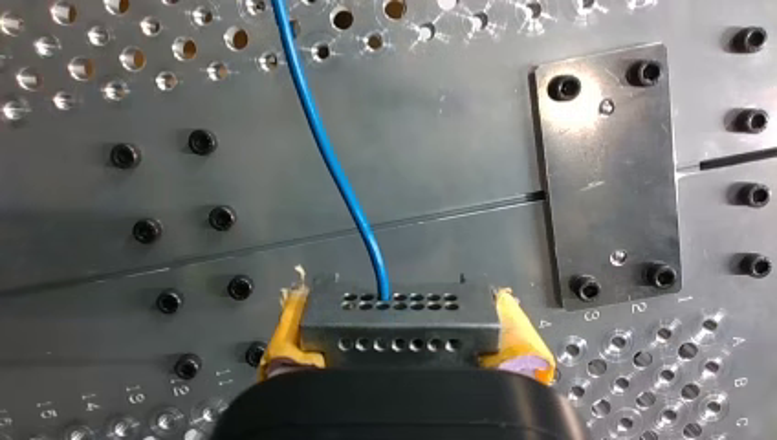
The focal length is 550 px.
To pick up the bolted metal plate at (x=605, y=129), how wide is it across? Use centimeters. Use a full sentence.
The width across the bolted metal plate at (x=605, y=129) works out to 5.1 cm.
